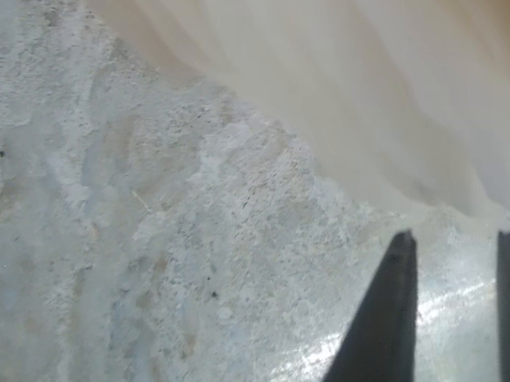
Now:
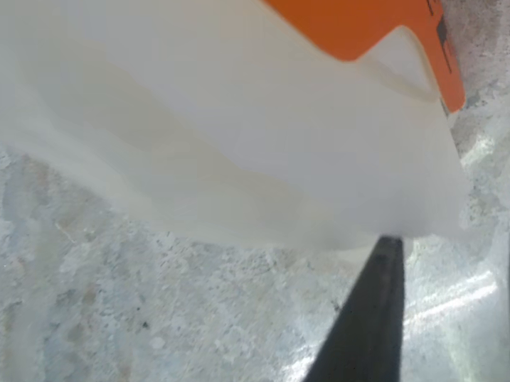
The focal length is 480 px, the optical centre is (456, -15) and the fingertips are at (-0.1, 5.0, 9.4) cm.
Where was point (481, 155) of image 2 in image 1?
out of view
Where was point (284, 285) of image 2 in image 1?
[355, 262]
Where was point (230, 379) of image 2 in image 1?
[295, 351]
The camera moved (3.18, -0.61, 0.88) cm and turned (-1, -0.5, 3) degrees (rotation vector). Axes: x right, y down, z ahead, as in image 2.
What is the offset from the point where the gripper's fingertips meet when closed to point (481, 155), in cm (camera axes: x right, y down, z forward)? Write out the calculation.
In image 1: out of view, so can't triangulate
Depth by eye ≈ 16.4 cm
Right of the camera ≈ 0.8 cm
Down from the camera ≈ 5.5 cm
Offset = (right, down, depth) - fingertips = (0.8, 5.5, 16.4) - (-0.1, 5.0, 9.4) = (0.9, 0.5, 7.0) cm
Is that point where the fingertips would close? no
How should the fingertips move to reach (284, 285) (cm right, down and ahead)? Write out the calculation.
In image 1: (355, 262)
Lens distortion: small
Without the rotation = (355, 262) rotated by (1, 0.5, -3) degrees = (375, 255)
Disparity in x = 375 - 284 = 91 px
Pixels from centre = 375 - 456 = -81 px
Depth = (focal length × move right - pixels from centre × move ahead) / disparity = (480 × 3.18 - (-81) × 0.88) / 91 = (1526.4 - (-71.28)) / 91 = 1597.68 / 91 = 17.6 cm
Right of the camera ≈ -6.3 cm
Down from the camera ≈ 10.3 cm
Offset = (right, down, depth) - fingertips = (-6.3, 10.3, 17.6) - (-0.1, 5.0, 9.4) = (-6.2, 5.3, 8.2) cm
Is that point where the fingertips would close? no
